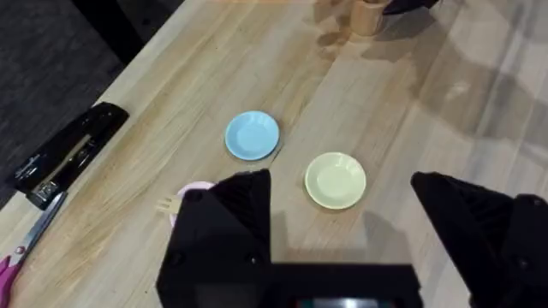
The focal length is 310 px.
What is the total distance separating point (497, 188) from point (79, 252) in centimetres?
55.7

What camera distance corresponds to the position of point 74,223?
439mm

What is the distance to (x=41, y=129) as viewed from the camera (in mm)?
1576

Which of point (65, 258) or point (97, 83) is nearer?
point (65, 258)

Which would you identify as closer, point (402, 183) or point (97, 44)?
point (402, 183)

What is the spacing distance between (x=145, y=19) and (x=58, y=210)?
5.446ft

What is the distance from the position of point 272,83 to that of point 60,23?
199.5 cm

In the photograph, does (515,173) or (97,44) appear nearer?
(515,173)

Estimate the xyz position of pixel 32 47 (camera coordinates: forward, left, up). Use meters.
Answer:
(1.817, 1.391, 0.640)

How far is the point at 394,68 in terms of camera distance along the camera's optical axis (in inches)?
19.07

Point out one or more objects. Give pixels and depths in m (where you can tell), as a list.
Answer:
- small wooden fork [166, 204]: 0.436 m
- black stapler [73, 154]: 0.454 m
- light blue plate [252, 136]: 0.459 m
- pink plate [190, 186]
- pale yellow plate [336, 180]: 0.420 m

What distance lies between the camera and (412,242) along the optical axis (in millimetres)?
383

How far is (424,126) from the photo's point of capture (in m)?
0.441

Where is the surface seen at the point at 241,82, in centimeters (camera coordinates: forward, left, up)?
(50.5, 4.8, 12.1)

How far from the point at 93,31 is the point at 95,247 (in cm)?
181.7

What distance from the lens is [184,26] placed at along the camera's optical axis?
569 millimetres

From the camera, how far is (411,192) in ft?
1.332

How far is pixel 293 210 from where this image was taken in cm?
41.3
